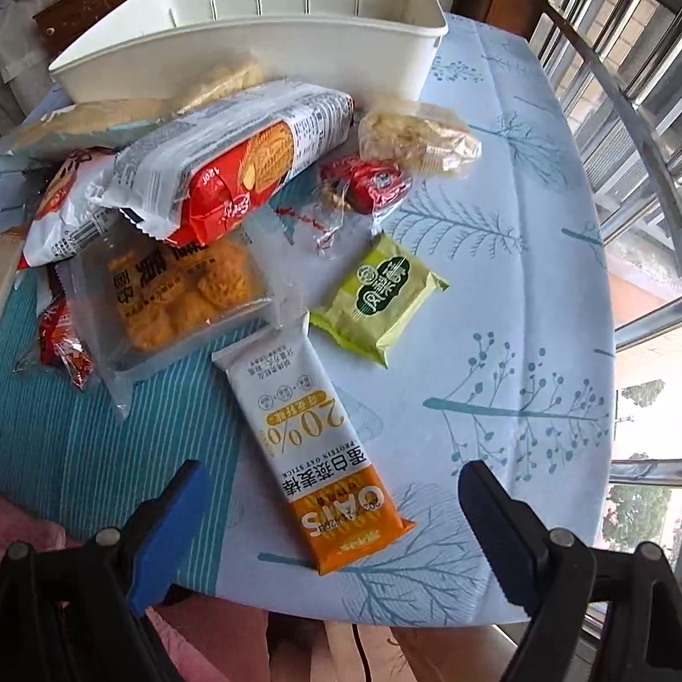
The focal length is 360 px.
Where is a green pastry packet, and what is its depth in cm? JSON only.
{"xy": [380, 298], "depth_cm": 17.8}
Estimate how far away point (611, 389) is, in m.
0.19
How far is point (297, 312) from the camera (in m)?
0.17
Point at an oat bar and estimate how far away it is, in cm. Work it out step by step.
Position in the image: (316, 448)
Edge pixels: (269, 465), (351, 425)
Span in pixels = √((351 - 269)² + (465 - 425)²) = 91 px
True span ≈ 4.3 cm
Distance from the camera = focal length × true span / span in pixels = 360 × 4.3 / 91 = 17.0 cm
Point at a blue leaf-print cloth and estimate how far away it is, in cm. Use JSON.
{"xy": [517, 292], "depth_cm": 19.9}
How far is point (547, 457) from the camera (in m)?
0.18
